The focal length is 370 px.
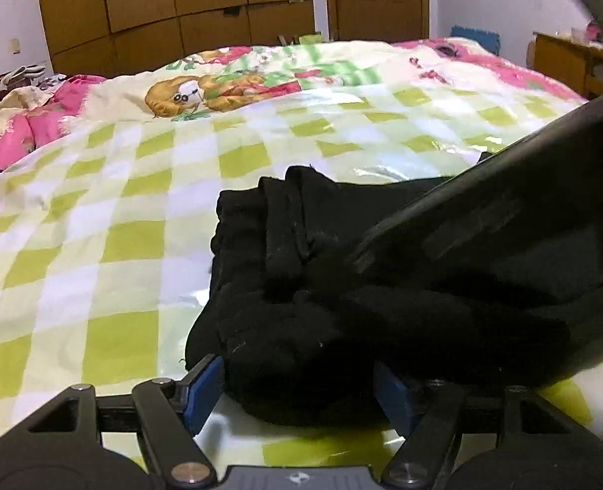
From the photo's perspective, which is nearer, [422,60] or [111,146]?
[111,146]

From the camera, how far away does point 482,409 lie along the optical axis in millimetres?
82

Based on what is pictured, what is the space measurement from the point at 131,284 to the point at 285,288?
14.4 cm

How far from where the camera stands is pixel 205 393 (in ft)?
0.368

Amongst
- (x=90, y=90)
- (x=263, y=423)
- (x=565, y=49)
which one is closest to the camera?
(x=263, y=423)

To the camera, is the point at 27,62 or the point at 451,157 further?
the point at 27,62

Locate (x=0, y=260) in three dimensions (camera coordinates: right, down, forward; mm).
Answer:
(-307, 8, 283)

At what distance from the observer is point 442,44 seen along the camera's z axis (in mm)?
1179

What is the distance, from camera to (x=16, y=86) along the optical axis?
1062 millimetres

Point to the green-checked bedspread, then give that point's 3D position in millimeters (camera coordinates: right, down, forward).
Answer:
(96, 240), at (-183, -7, 295)

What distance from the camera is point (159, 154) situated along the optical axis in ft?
1.430

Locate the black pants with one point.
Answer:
(345, 249)

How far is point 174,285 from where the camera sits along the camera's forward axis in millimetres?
253

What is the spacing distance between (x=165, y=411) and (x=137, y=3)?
238.8cm

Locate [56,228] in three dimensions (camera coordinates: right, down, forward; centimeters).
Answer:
(-25.5, -2.2, 32.5)

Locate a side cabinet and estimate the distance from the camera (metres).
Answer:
(564,61), 1.217 metres

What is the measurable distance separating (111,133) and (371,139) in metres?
0.408

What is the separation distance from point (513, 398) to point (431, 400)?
2.4cm

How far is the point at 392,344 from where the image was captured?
0.135 m

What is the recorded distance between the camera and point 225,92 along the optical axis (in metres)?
0.688
